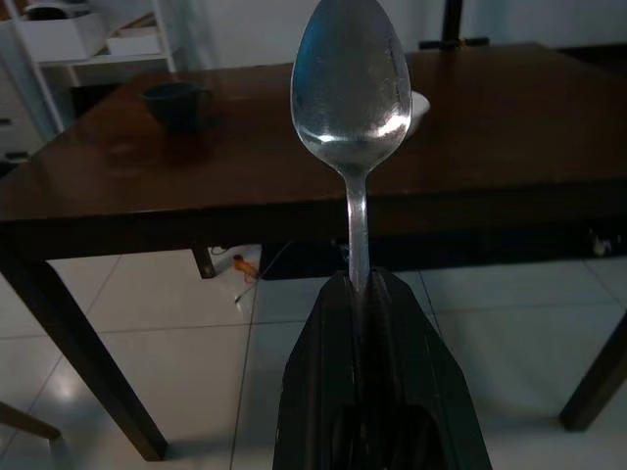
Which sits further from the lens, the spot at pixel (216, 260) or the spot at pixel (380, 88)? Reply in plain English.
In terms of distance to the camera, between the spot at pixel (380, 88) and the spot at pixel (216, 260) the larger belongs to the spot at pixel (216, 260).
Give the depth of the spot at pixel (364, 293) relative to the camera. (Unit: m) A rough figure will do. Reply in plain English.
The estimated depth of the spot at pixel (364, 293) from the camera is 0.09 metres.
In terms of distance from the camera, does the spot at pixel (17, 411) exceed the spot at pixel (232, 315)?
No.
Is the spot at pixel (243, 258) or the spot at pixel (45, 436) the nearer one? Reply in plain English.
In the comparison between the spot at pixel (243, 258) and the spot at pixel (45, 436), the closer to the camera is the spot at pixel (45, 436).
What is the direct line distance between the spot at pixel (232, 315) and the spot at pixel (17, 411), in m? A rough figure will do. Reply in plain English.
The segment joining the spot at pixel (232, 315) and the spot at pixel (17, 411) has a length of 0.57 metres.
